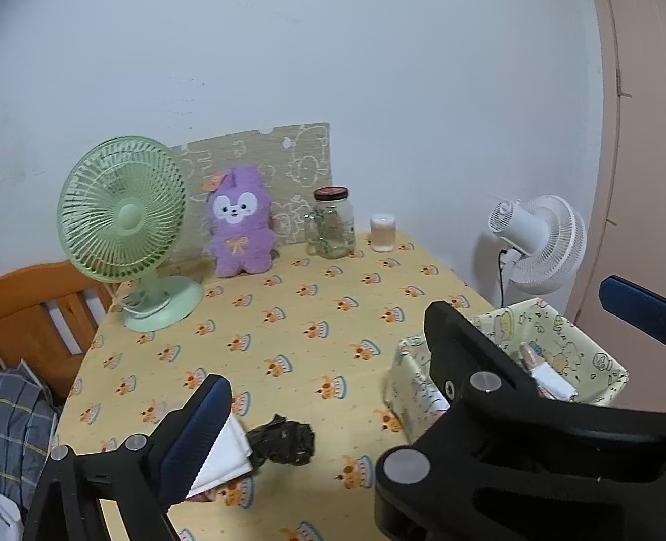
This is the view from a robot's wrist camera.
> Depth of pixel (610,280) from the viewer?
I'd estimate 4.4 inches.
> How far away does pixel (173,135) sit from the point where this was shot?
Pixel (173,135) sits about 22.3 inches away.
> how far away is pixel (115,458) from the camera in this shot
2.3 inches or so.
> Which is closest to the camera between pixel (112,143) and pixel (495,267)?
Pixel (112,143).
> Between pixel (562,313) and pixel (601,417), which is at greater depth?
I'd go with pixel (562,313).
